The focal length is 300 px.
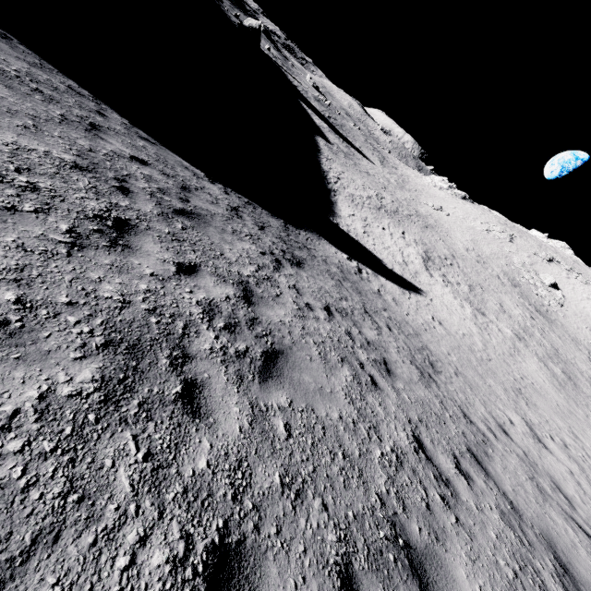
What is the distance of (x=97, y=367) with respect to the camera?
230cm

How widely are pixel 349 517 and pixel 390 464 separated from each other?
4.60 feet

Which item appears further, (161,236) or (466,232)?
(466,232)

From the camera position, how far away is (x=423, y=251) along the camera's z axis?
3045 centimetres

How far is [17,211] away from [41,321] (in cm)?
156

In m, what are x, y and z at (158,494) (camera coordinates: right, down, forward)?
(-0.89, 1.28, 1.91)

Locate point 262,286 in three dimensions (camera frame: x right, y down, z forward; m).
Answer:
(-0.67, -0.18, 6.04)

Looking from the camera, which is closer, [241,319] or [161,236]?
[241,319]

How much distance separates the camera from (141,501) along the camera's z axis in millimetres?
1817

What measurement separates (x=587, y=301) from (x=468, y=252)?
21648 mm

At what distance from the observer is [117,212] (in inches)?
172

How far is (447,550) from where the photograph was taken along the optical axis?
334 cm

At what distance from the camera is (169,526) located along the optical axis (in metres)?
1.81

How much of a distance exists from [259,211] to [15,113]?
8.17 meters

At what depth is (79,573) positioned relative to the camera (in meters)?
1.43

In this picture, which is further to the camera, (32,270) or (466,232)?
(466,232)

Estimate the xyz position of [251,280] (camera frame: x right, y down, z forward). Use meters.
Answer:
(-0.88, -0.31, 5.92)

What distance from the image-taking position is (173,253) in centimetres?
459

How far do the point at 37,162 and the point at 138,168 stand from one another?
275 cm

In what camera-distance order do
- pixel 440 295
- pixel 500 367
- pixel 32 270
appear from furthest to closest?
pixel 440 295 → pixel 500 367 → pixel 32 270

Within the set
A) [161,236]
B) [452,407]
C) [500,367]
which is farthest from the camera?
[500,367]

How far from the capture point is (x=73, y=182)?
4172 mm

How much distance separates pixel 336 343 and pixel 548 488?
6.76 m
